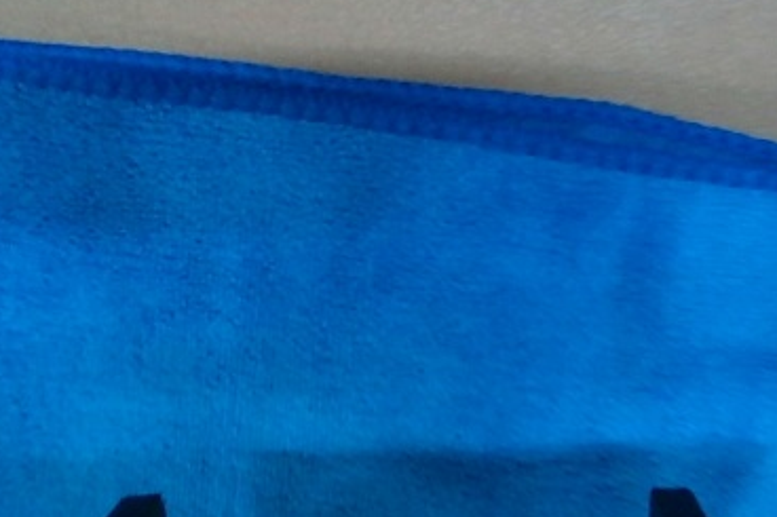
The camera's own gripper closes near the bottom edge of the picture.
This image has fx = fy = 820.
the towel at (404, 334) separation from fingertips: 4 cm
